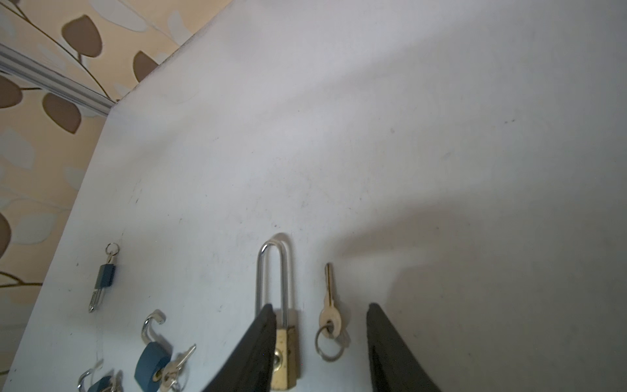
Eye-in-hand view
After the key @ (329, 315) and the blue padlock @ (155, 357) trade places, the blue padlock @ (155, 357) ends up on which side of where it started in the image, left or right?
right
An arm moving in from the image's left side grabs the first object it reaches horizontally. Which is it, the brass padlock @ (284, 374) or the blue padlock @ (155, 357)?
the blue padlock
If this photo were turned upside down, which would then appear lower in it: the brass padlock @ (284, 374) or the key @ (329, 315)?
the key
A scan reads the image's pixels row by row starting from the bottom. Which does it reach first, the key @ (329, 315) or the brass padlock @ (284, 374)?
the brass padlock
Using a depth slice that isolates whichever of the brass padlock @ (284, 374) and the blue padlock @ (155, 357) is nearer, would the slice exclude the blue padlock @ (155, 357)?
yes
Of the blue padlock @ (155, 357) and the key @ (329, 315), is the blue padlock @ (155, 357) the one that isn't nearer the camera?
yes
